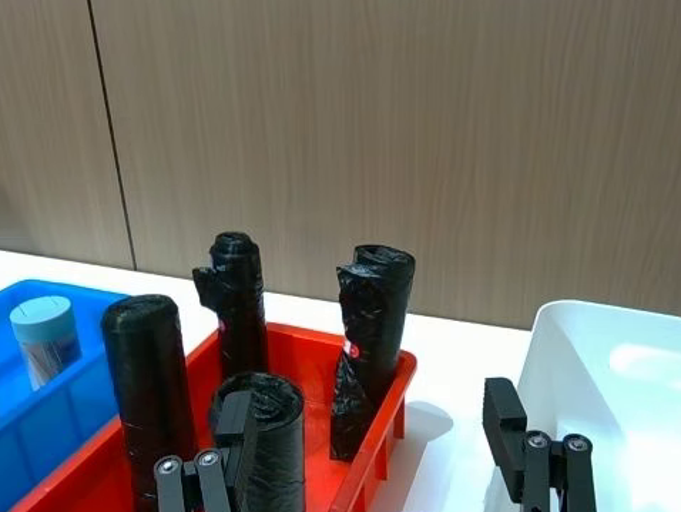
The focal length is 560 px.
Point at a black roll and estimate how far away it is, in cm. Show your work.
Pixel: (141, 335)
Edges: (120, 416), (190, 405)
Span in the image = √((190 - 120)² + (416 - 405)²) = 71 px
True span ≈ 4.2 cm
Distance = focal length · true span / span in the image = 560 · 4.2 / 71 = 33.1 cm
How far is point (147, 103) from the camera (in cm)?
65.9
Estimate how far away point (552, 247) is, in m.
0.575
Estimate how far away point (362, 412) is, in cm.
42.0
